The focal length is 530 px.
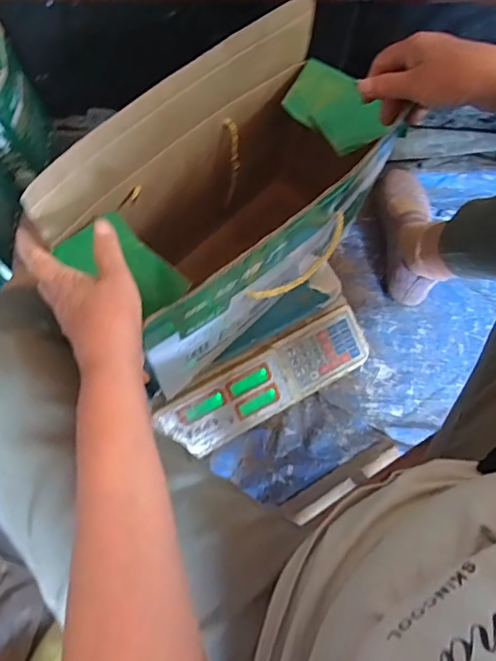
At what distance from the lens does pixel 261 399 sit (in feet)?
2.518

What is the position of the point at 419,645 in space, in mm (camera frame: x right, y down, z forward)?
(67, 123, 242)

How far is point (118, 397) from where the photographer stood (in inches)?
13.14

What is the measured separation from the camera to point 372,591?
332mm

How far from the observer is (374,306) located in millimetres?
849

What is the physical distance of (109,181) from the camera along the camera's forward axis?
18.51 inches

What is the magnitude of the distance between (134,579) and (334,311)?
1.776 ft

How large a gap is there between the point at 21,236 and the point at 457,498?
0.365 metres

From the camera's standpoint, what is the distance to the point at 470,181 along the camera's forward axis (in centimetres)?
90.5

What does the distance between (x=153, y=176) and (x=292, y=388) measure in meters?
0.374

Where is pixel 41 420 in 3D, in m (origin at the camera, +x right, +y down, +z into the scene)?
(-0.147, 0.061, 0.378)

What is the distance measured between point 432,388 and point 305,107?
471 millimetres

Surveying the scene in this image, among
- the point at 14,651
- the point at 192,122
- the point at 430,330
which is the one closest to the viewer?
the point at 192,122

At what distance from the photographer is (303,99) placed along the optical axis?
21.35 inches

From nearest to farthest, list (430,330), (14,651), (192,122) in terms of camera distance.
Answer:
(192,122) < (14,651) < (430,330)

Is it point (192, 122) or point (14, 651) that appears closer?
point (192, 122)

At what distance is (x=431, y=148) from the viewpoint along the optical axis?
2.984ft

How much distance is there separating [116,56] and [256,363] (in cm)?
50.8

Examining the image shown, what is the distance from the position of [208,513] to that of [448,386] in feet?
1.683

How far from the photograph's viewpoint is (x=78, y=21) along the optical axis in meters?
0.670

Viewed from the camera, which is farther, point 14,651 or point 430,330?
point 430,330

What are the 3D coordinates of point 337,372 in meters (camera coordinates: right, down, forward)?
(0.127, 0.053, 0.800)
